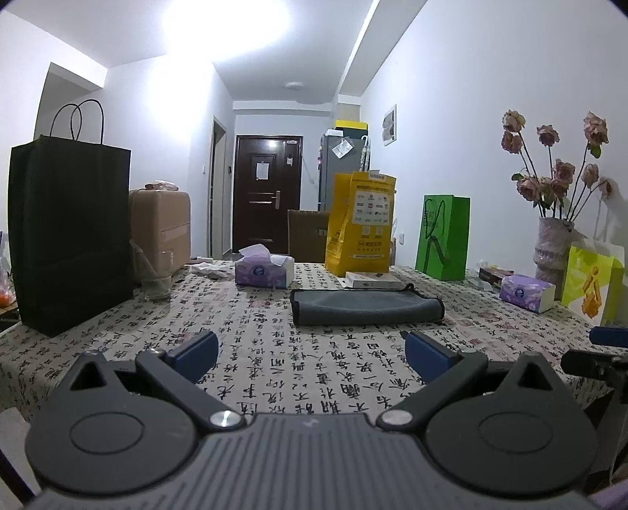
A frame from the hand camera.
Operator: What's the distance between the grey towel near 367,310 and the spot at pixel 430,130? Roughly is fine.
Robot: 1.7 meters
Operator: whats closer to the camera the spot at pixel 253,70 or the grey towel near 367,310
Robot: the grey towel near 367,310
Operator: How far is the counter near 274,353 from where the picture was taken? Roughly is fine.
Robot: 0.4 meters
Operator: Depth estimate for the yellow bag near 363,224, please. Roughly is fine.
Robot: 0.8 meters
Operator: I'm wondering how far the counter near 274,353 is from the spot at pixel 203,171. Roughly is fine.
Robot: 3.4 meters
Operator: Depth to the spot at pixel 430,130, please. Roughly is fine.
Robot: 1.7 meters
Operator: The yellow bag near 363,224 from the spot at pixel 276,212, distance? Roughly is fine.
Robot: 4.3 meters
